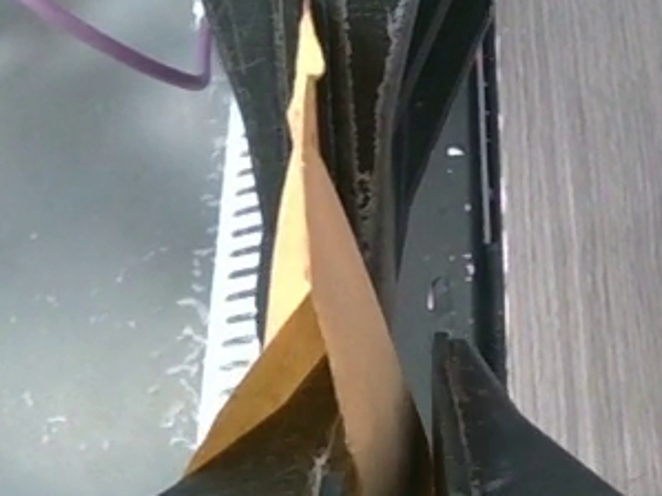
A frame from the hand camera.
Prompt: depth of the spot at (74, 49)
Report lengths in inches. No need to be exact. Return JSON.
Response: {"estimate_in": 23}

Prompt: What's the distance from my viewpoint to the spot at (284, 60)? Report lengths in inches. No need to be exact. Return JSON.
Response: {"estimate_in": 6}

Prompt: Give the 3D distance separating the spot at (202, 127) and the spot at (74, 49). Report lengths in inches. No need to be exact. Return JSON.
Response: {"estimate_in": 5}

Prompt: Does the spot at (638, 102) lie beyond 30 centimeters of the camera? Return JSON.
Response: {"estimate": true}

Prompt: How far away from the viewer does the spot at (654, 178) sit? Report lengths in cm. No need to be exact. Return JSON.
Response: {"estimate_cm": 36}

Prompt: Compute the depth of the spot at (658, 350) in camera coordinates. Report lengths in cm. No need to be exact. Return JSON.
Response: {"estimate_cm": 33}

